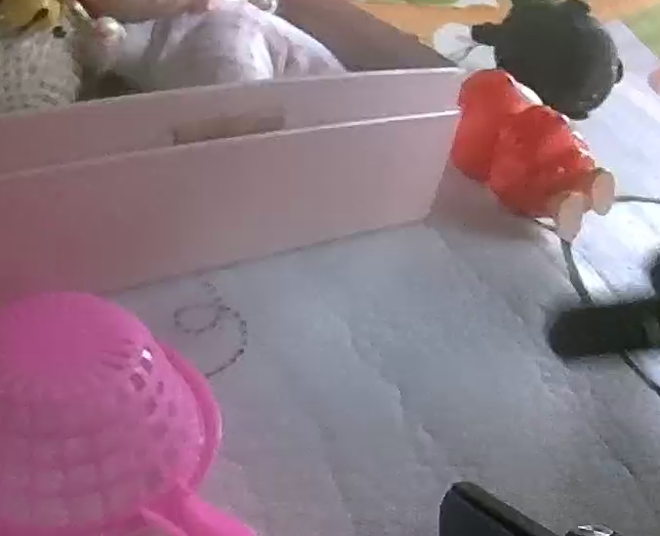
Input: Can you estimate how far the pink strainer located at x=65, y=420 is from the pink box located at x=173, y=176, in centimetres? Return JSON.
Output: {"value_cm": 9.0}
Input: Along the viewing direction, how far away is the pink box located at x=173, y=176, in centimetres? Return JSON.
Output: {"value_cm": 21.3}
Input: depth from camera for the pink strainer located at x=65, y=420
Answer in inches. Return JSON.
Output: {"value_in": 5.8}
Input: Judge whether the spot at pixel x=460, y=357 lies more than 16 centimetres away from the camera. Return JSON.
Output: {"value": true}
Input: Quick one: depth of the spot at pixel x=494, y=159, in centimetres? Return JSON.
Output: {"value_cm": 31.5}
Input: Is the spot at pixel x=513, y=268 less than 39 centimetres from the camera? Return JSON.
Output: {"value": true}
